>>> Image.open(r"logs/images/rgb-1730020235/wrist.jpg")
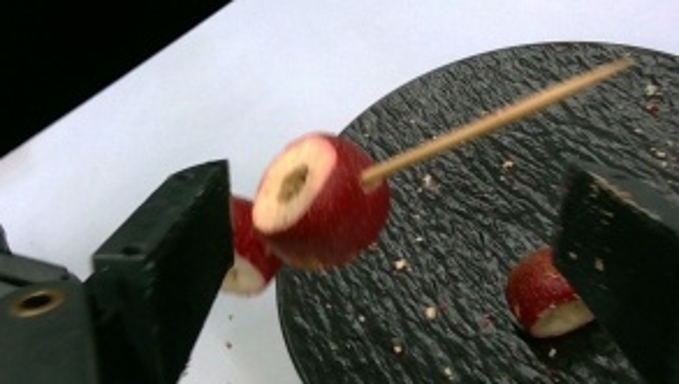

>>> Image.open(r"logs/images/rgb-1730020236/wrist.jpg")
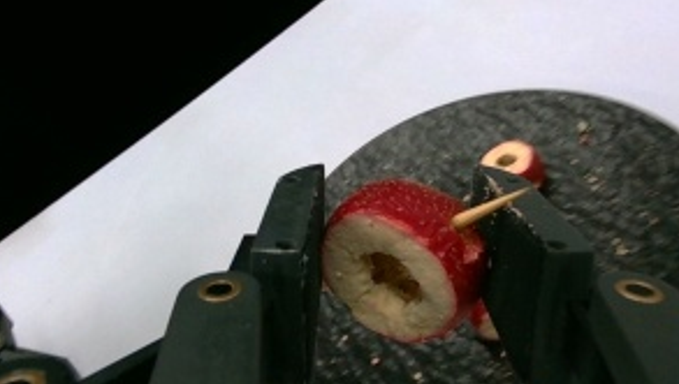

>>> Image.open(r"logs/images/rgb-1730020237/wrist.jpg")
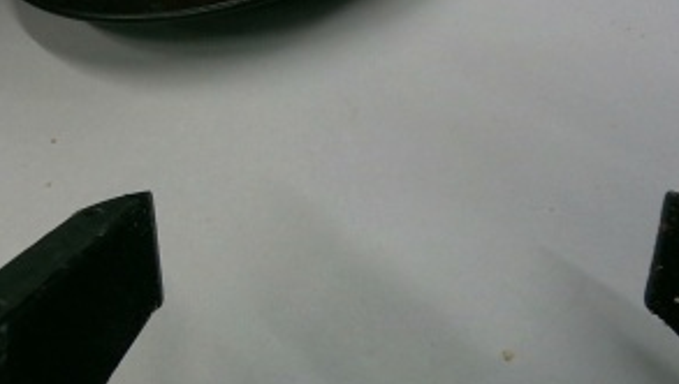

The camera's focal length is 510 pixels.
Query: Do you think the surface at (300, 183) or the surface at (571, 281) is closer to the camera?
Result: the surface at (571, 281)
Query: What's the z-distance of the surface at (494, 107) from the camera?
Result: 14.4 centimeters
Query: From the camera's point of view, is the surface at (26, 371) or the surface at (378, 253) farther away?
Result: the surface at (378, 253)
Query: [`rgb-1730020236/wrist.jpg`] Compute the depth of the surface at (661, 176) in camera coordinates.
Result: 21.2 centimeters
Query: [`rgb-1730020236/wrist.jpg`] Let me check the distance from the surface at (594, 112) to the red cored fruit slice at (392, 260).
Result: 20.5 centimeters
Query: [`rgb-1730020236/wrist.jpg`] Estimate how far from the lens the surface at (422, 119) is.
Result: 30.8 centimeters
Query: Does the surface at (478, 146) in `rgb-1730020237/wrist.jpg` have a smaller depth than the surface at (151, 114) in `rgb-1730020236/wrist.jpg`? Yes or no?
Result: yes
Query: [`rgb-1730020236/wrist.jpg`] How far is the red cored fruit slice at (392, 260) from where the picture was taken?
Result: 9.5 centimeters
